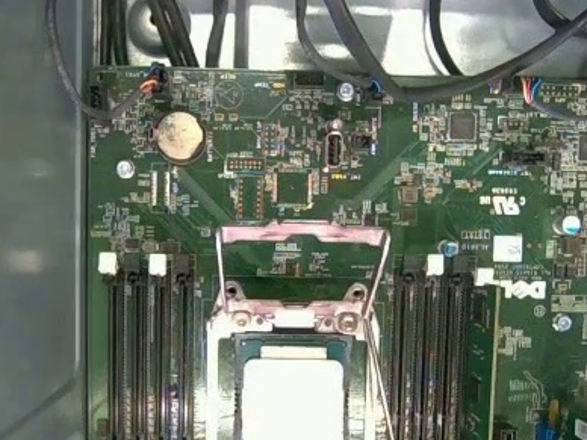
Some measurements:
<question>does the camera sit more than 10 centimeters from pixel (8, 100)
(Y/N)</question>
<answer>Y</answer>
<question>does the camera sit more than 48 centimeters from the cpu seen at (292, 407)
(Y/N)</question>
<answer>N</answer>
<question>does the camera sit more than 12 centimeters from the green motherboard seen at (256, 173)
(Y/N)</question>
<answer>Y</answer>
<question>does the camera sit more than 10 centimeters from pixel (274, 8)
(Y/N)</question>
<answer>Y</answer>
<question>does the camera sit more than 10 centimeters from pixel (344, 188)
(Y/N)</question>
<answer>Y</answer>
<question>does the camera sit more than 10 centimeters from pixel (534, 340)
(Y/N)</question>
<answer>Y</answer>
